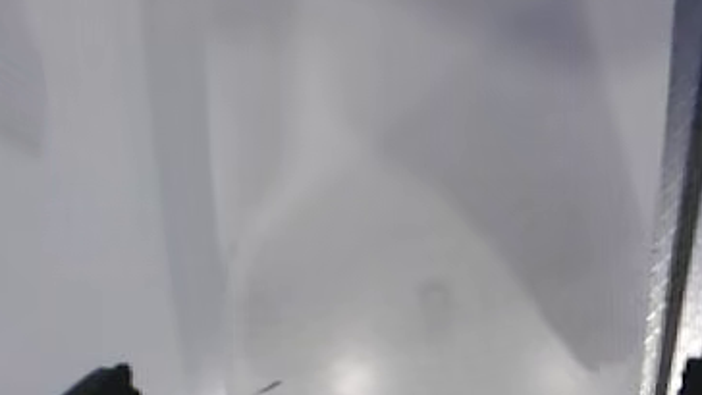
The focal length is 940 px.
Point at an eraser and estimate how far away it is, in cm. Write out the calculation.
Pixel: (440, 241)
Endpoints: (226, 250), (648, 250)
Apparent size = 648 - 226 = 422 px
True size ~ 5.8 cm
Distance = focal length * true size / apparent size = 940 * 5.8 / 422 = 12.9 cm
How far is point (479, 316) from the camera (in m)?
0.13
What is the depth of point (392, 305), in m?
0.13
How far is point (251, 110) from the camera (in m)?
0.12
